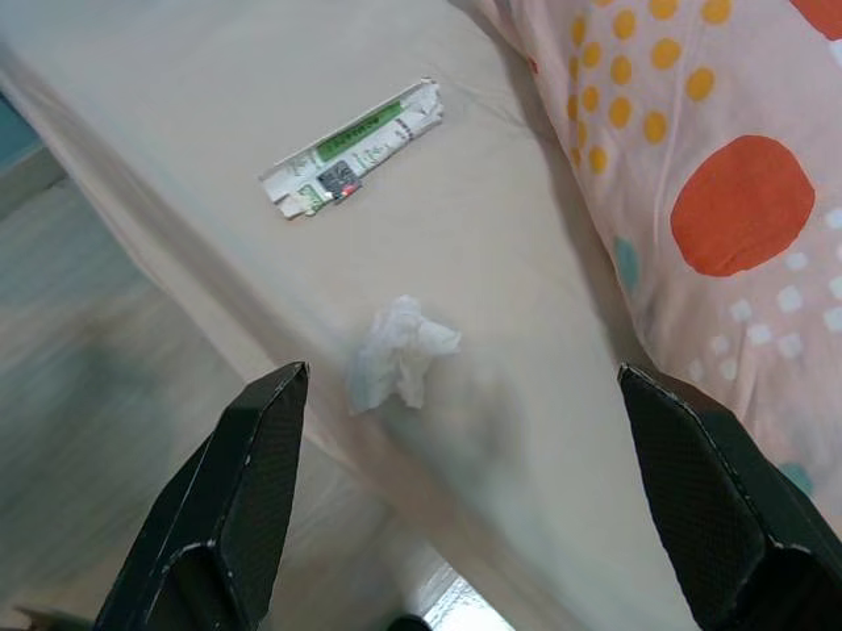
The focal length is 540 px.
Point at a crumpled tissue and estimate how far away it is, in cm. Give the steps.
Position in the image: (399, 351)
Edge pixels: (366, 410), (426, 317)
Apparent size = √((426 − 366)² + (410 − 317)²) = 111 px
Real size ≈ 6.5 cm
Depth = focal length × real size ÷ apparent size = 540 × 6.5 ÷ 111 = 31.6 cm
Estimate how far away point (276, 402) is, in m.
0.091
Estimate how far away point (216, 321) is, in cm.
51.7
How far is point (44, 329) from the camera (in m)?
0.856
